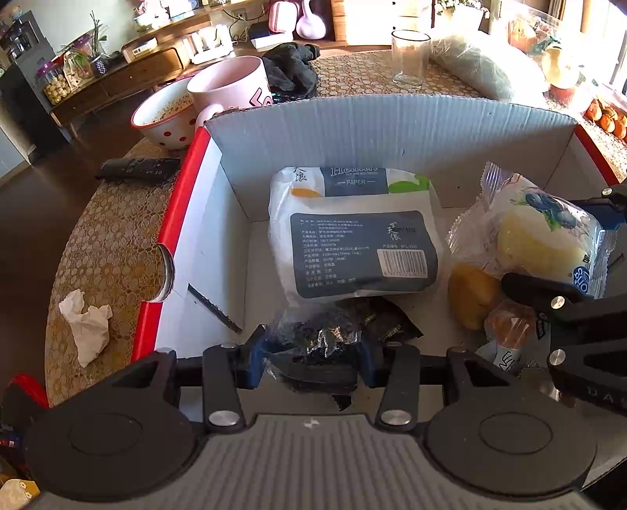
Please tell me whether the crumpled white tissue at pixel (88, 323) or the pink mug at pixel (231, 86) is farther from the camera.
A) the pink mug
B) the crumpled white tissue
A)
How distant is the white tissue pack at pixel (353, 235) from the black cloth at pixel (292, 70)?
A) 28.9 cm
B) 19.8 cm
A)
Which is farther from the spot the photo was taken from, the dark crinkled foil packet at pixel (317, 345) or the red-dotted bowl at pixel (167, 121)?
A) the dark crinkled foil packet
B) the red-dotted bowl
B)
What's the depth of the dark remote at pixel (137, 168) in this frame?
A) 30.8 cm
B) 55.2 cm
A)
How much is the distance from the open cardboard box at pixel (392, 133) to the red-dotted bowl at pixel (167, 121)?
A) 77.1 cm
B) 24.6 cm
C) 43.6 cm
B)
